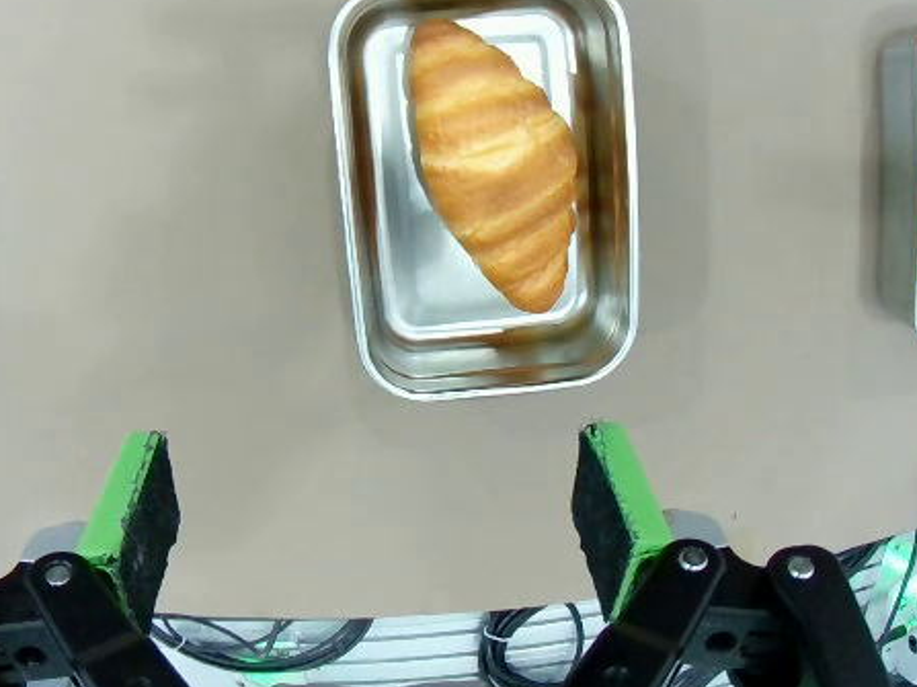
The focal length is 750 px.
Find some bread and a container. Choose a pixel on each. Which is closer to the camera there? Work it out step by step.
Bread: pixel (499, 160), depth ≈ 31.4 cm
Container: pixel (440, 335), depth ≈ 38.5 cm
Depths: 31.4 < 38.5
Closer: bread
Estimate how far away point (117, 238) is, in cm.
38.1
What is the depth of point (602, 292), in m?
0.362
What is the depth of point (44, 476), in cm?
42.0
